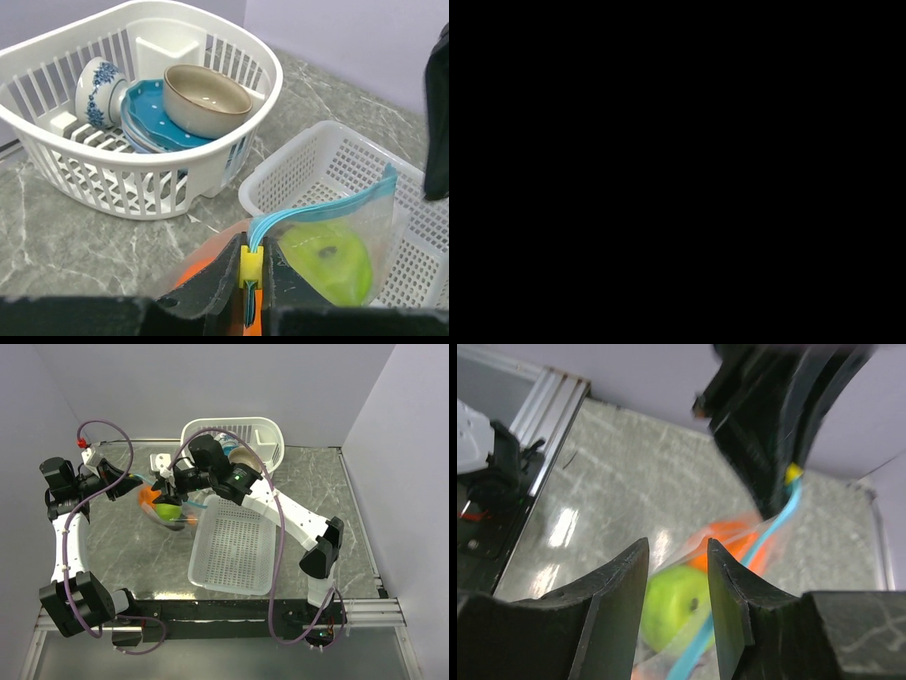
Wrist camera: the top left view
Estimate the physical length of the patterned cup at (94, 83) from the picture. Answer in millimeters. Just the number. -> 109
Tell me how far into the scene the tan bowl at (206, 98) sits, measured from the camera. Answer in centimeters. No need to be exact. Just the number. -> 59
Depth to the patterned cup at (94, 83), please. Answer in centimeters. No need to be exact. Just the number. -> 50
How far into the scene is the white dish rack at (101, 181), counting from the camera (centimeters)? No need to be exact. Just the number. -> 41
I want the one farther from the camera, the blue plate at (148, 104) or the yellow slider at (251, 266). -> blue plate
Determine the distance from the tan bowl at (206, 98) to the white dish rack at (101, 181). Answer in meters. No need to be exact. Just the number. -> 0.26
